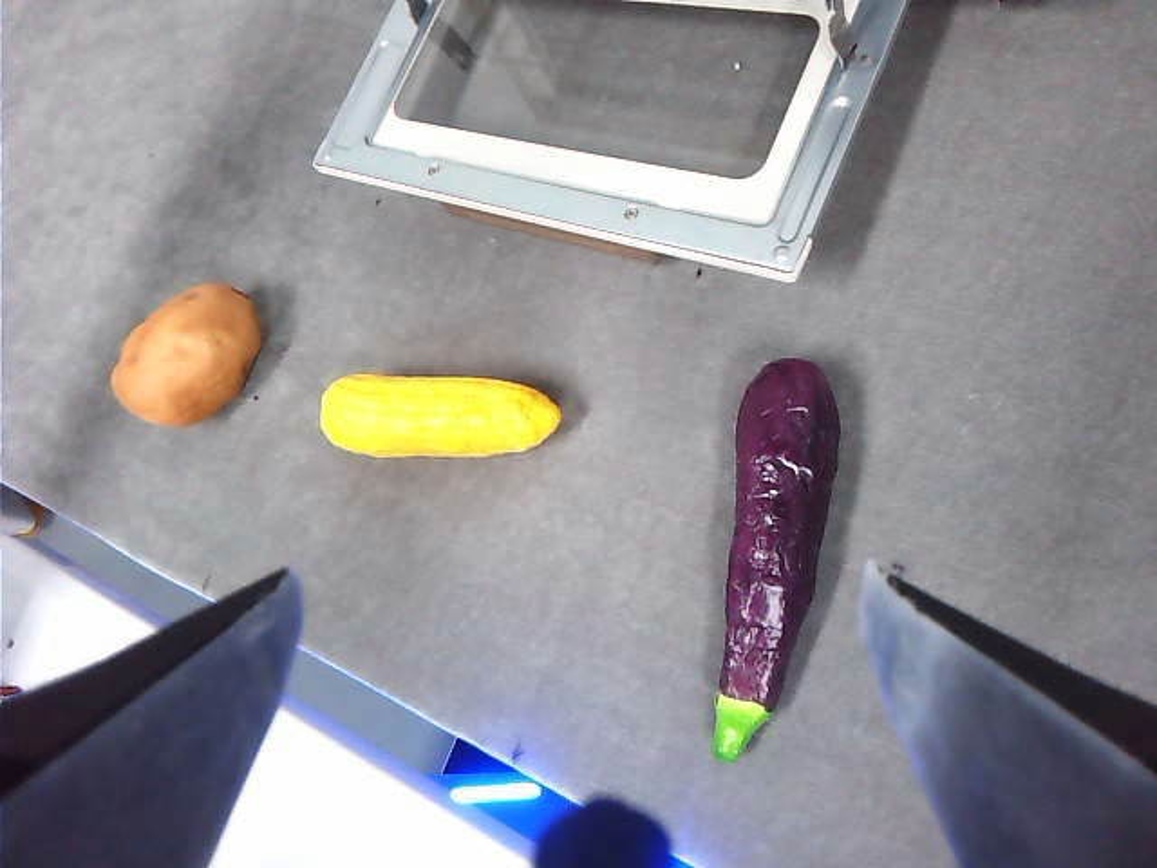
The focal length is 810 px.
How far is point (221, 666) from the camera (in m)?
0.100
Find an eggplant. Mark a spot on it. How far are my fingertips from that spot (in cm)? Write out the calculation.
Where the fingertips would meet: at (592, 589), depth ≈ 13.4 cm
Eggplant: at (789, 416), depth ≈ 33.6 cm
Forward = object depth − fingertip depth = 33.6 − 13.4 = 20.2 cm
Right of the fingertips ≈ 8.1 cm
Down from the fingertips ≈ -3.2 cm
Total distance = √(forward² + right² + down²) = √(20.2² + 8.1² + (-3.2)²) = 22.0 cm
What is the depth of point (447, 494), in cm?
43.2
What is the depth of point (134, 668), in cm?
9.3
